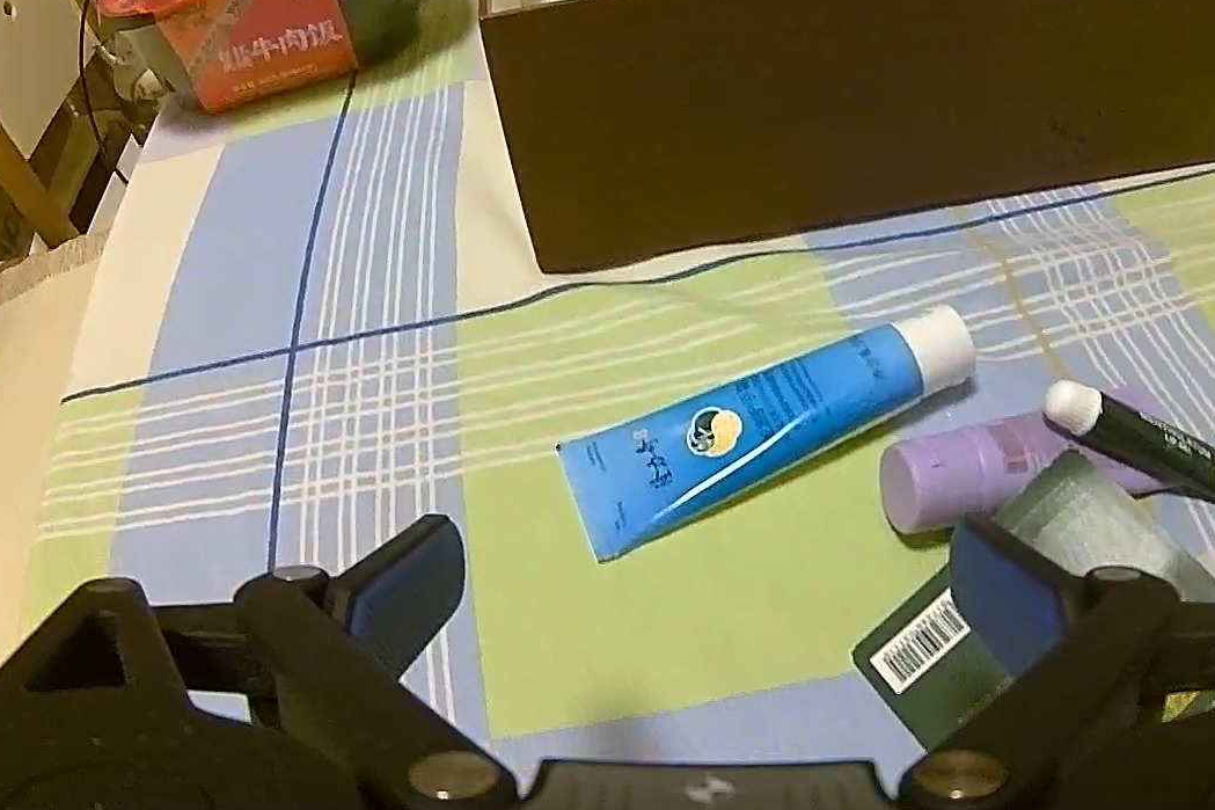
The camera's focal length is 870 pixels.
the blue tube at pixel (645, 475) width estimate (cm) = 3.3
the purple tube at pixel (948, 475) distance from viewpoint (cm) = 23.8
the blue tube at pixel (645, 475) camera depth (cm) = 26.9
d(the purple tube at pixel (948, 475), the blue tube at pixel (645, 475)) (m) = 0.094
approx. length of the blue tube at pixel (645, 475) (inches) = 5.4
